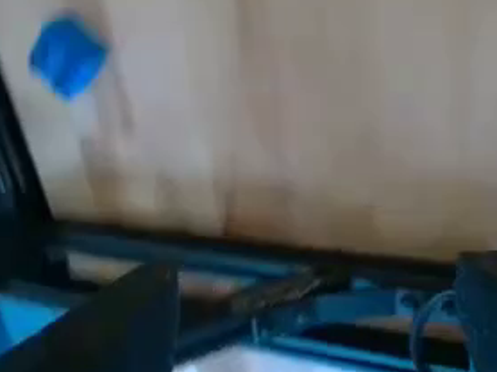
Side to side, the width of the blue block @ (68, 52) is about 0.04 m.
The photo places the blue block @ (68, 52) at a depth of 0.32 m.
